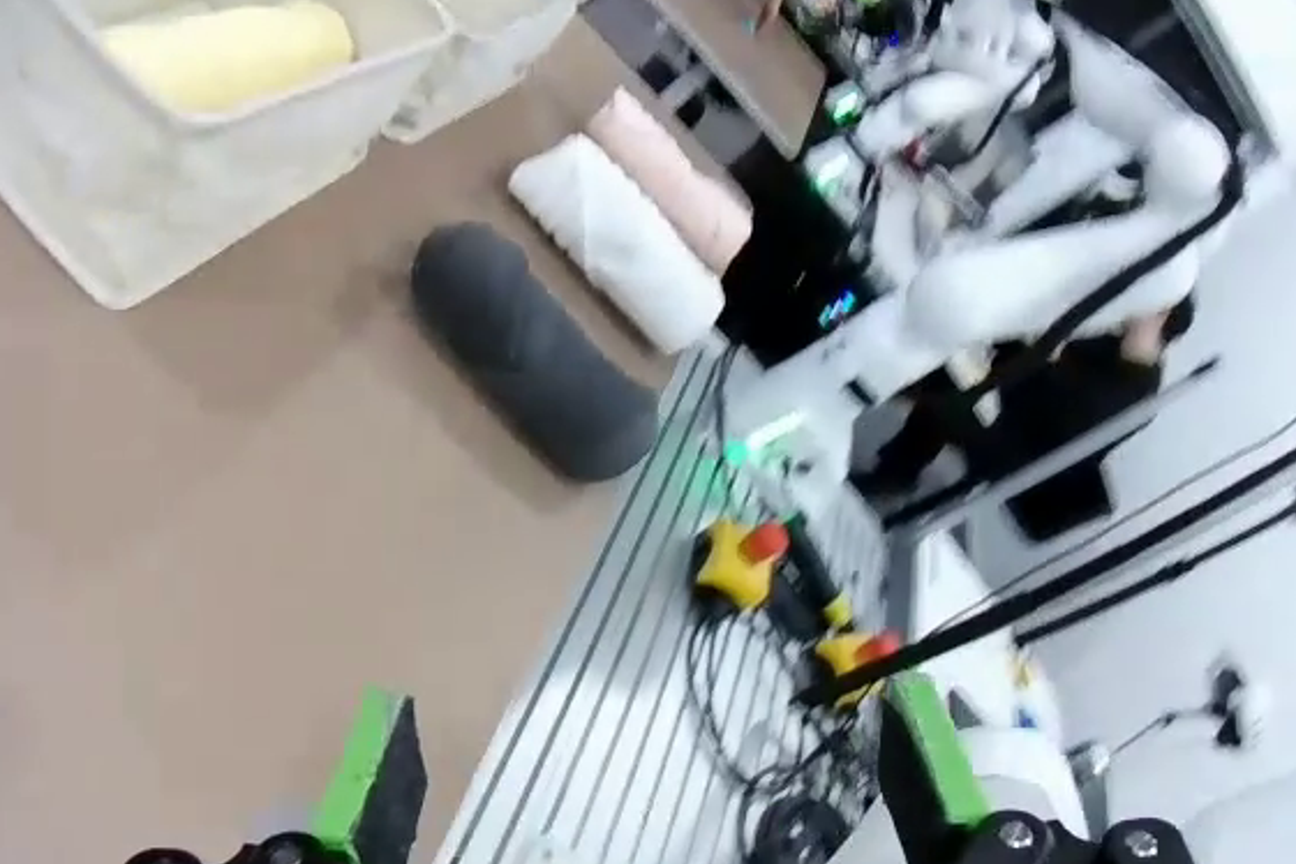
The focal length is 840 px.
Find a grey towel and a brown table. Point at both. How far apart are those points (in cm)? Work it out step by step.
Grey towel: pixel (525, 356), depth ~ 54.6 cm
Brown table: pixel (109, 530), depth ~ 34.1 cm
Difference in the image plane ~ 20.3 cm
Depth difference = 54.6 - 34.1 = 20.5 cm
Distance = sqrt(difference in the image plane**2 + depth difference**2) = sqrt(20.3**2 + 20.5**2) = 28.9 cm
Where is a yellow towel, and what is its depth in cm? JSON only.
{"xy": [225, 56], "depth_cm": 42.6}
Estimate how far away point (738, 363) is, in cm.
118.6
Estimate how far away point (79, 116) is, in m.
0.315
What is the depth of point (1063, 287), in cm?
83.7
